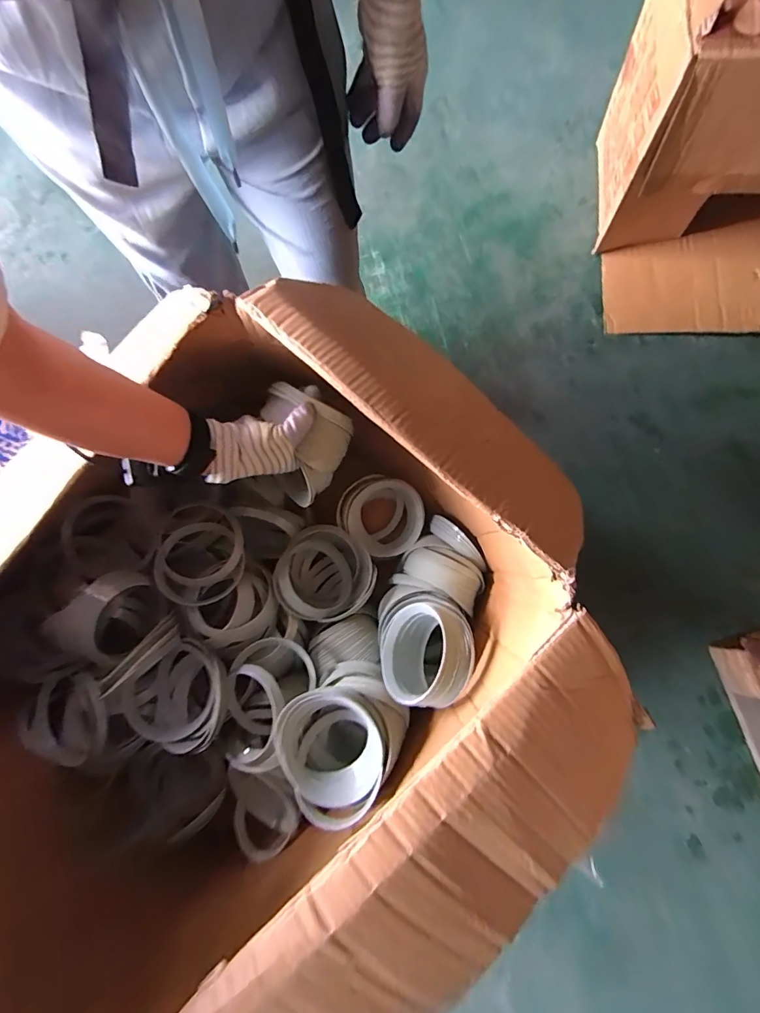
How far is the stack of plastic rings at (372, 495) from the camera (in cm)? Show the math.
Endpoints: (336, 518), (425, 518)
Physical span ≈ 14.0 cm
Span in the image = 425 − 336 = 89 px
Focal length ≈ 440 px
Depth = focal length × physical span ÷ span in the image = 440 × 14.0 ÷ 89 = 69.2 cm
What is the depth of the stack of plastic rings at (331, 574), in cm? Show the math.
Endpoints: (272, 574), (377, 574)
Physical span ≈ 15.0 cm
Span in the image = 377 − 272 = 105 px
Depth = focal length × physical span ÷ span in the image = 440 × 15.0 ÷ 105 = 62.9 cm
